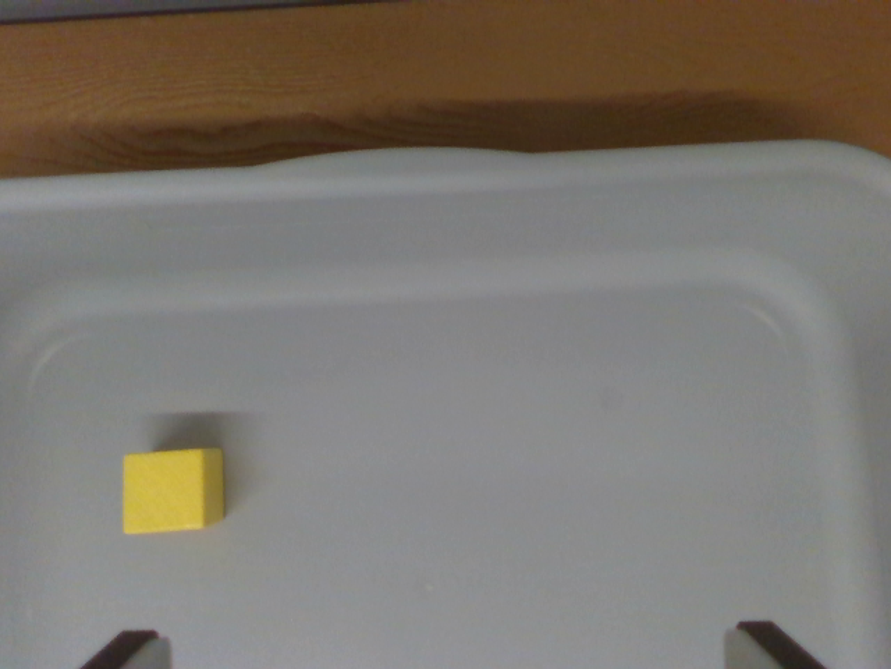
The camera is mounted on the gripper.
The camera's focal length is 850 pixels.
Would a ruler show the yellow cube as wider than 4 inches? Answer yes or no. no
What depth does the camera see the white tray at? approx. 20.7 inches
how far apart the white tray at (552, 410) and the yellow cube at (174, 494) approx. 8.9 inches
